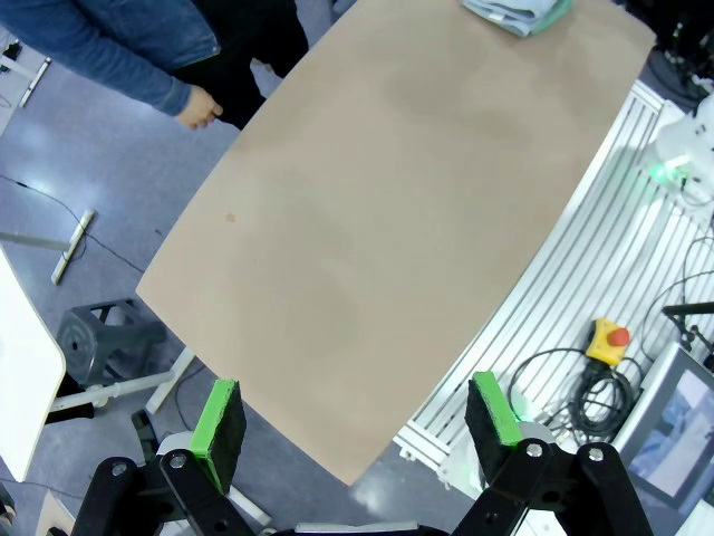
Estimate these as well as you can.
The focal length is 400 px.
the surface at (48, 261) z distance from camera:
194.4 cm
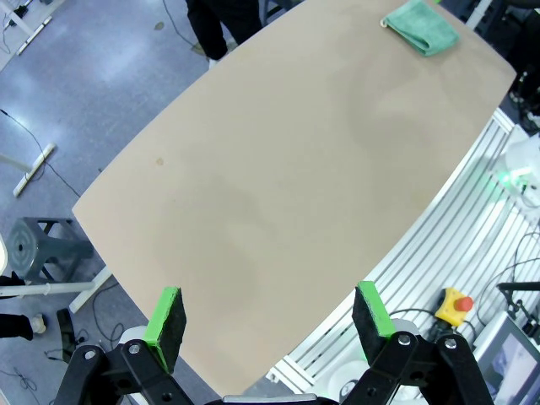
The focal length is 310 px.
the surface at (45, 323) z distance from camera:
152.0 cm
